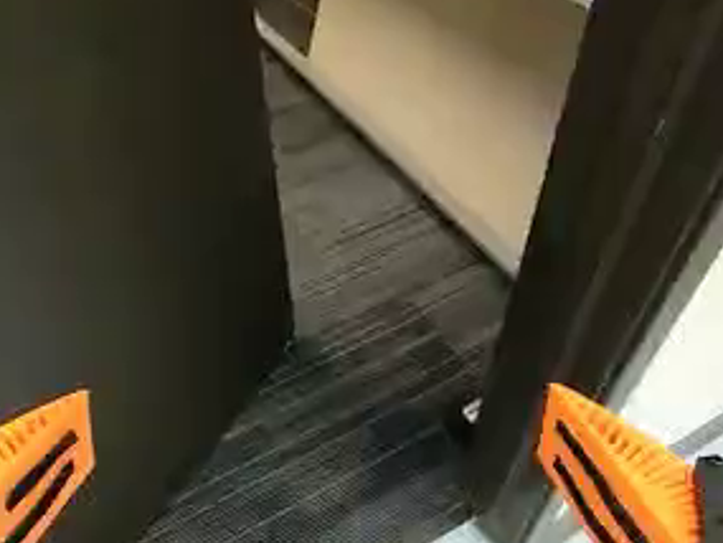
the point at 701,143 z distance from camera - 39.0 cm
Euclidean the point at 206,521–the point at 701,143 - 86.2 cm
measured depth of the point at 653,381 - 59.8 cm
the point at 206,521 depth value - 94.1 cm
less depth (the point at 331,140 vs the point at 216,138) - The point at 216,138
straight-line distance the point at 653,381 to the point at 473,145 - 77.8 cm
camera-to-point at 150,442 distance - 84.3 cm
